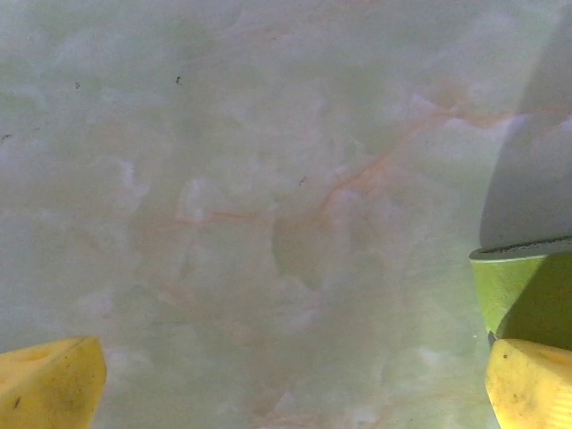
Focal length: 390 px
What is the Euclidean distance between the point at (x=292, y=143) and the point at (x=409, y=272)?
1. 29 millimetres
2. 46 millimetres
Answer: 2. 46 millimetres
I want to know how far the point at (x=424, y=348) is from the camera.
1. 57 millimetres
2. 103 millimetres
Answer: 2. 103 millimetres
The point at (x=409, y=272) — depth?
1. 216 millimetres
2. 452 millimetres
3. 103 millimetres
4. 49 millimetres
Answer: 3. 103 millimetres
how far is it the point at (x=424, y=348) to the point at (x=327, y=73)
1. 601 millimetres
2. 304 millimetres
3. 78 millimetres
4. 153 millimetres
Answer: 3. 78 millimetres
